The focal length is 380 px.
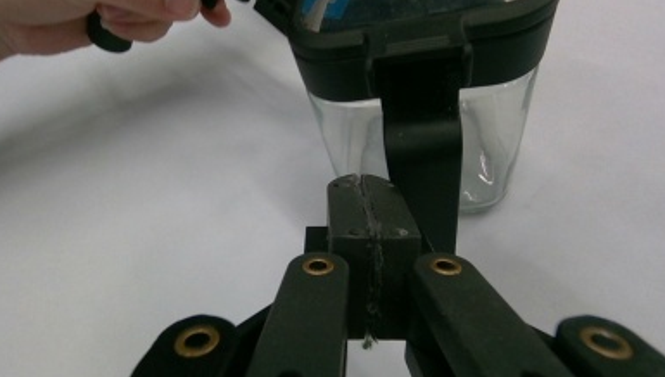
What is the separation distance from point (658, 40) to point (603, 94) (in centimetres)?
4.9

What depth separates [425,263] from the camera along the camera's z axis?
7.2 centimetres

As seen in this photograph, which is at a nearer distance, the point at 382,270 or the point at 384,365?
the point at 382,270

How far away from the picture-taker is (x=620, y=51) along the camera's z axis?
191 mm

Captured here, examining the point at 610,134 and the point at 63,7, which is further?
the point at 63,7

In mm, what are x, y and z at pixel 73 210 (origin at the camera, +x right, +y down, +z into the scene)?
(-150, 13, 214)

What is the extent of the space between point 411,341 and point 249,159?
150 millimetres

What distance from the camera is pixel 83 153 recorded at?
0.810ft

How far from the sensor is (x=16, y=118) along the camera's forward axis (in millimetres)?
299

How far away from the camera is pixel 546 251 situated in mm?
138

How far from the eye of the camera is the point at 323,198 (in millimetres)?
178

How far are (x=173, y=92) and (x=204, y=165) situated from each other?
8.8 cm

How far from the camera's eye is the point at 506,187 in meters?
0.158

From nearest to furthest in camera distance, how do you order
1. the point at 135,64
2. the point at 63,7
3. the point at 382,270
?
1. the point at 382,270
2. the point at 63,7
3. the point at 135,64

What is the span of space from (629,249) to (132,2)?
23.2 centimetres

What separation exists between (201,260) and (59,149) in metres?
0.165

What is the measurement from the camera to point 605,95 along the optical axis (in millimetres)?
176

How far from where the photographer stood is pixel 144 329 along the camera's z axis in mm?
157

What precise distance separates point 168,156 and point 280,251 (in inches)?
4.19

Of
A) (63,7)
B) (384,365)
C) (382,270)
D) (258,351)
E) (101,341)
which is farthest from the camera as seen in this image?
(63,7)

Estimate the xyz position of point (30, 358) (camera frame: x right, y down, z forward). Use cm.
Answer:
(-13.1, 7.4, 16.1)

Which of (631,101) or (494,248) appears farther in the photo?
(631,101)

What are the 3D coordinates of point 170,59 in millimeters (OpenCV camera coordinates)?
(-130, -103, 298)
